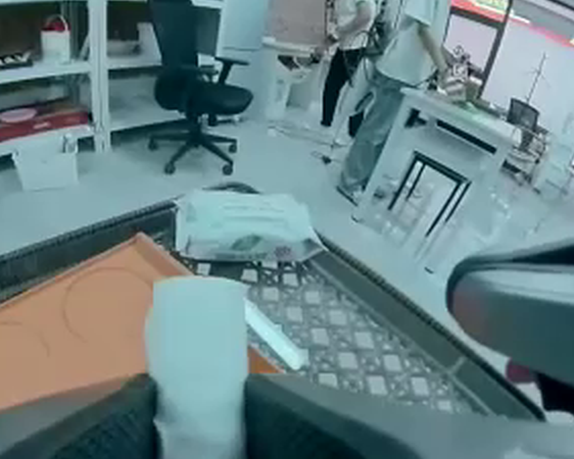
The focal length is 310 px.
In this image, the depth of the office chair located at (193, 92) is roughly 1.6 m.
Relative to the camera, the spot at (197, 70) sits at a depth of 1.5 m.
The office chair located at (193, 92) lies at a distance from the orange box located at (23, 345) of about 1.8 m.
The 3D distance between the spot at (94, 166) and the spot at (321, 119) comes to 2.4 m.
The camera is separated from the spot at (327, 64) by 3.5 m.
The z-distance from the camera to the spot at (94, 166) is 1.6 m.
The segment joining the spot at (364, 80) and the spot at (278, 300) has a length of 1.9 m.
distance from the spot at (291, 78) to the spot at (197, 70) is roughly 1.8 m
